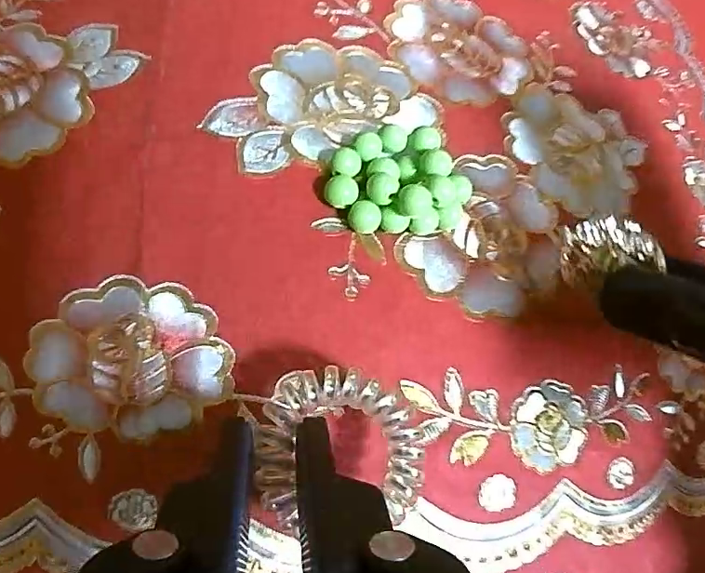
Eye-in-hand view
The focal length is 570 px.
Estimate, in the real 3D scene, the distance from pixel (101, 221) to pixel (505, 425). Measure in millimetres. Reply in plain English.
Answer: Just about 129 mm.
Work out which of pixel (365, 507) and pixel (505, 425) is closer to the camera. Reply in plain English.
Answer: pixel (365, 507)
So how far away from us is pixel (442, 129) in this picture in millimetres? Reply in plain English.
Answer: About 187 mm from the camera.
